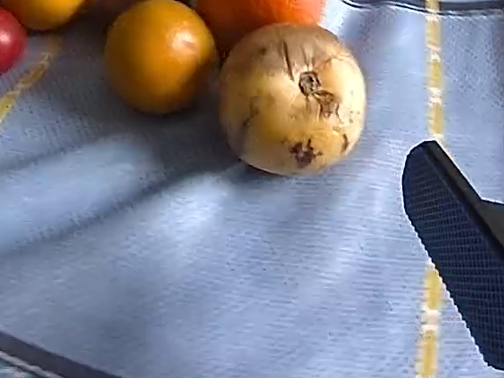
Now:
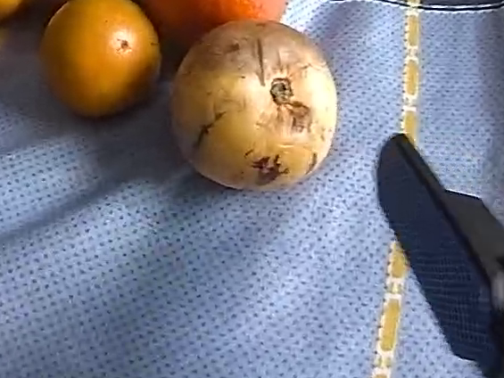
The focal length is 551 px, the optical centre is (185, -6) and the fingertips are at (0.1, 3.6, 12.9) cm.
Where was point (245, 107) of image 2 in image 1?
[275, 101]
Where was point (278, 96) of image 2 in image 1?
[306, 88]
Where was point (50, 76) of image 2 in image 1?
[113, 77]
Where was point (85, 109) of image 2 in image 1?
[151, 106]
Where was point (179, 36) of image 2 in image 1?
[230, 39]
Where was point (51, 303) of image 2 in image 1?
[126, 282]
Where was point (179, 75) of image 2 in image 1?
[222, 75]
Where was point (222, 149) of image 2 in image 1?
[261, 140]
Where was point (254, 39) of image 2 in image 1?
[280, 41]
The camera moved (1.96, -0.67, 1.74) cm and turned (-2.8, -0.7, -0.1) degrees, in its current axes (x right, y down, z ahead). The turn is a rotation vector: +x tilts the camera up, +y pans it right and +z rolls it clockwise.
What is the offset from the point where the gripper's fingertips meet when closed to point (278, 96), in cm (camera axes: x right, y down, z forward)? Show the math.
In image 1: (306, 88)
Lens distortion: small
Corrected for the turn = (306, 88) rotated by (2.8, 0.7, 0.1) degrees = (312, 61)
Parallax in y = 61 - 96 = -35 px
Pixels from centre = 61 - (-6) = 67 px
Depth = (focal length * move down - pixels from centre * move ahead) / parallax = (551 * (-0.67) - 67 * 1.74) / (-35) = (-369.17 - 116.58) / (-35) = -485.75 / (-35) = 13.9 cm
Right of the camera = (x - centre x) * depth / focal length = (278 - 185) * 13.9 / 551 = 2.3 cm
Down from the camera = (y - centre y) * depth / focal length = (96 - (-6)) * 13.9 / 551 = 2.6 cm
Offset = (right, down, depth) - fingertips = (2.3, 2.6, 13.9) - (0.1, 3.6, 12.9) = (2.2, -1.0, 1.0) cm
Between the fingers? maybe
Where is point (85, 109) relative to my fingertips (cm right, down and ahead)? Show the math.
In image 1: (151, 106)
Lens distortion: small
Corrected for the turn = (151, 106) rotated by (2.8, 0.7, 0.1) degrees = (158, 78)
Parallax in x = 158 - 85 = 73 px
Pixels from centre = 158 - 185 = -27 px
Depth = (focal length * move right - pixels from centre * move ahead) / parallax = (551 * 1.96 - (-27) * 1.74) / 73 = (1079.96 - (-46.98)) / 73 = 1126.94 / 73 = 15.4 cm
Right of the camera = (x - centre x) * depth / focal length = (85 - 185) * 15.4 / 551 = -2.8 cm
Down from the camera = (y - centre y) * depth / focal length = (109 - (-6)) * 15.4 / 551 = 3.2 cm
Offset = (right, down, depth) - fingertips = (-2.8, 3.2, 15.4) - (0.1, 3.6, 12.9) = (-2.9, -0.4, 2.5) cm
Between the fingers? no
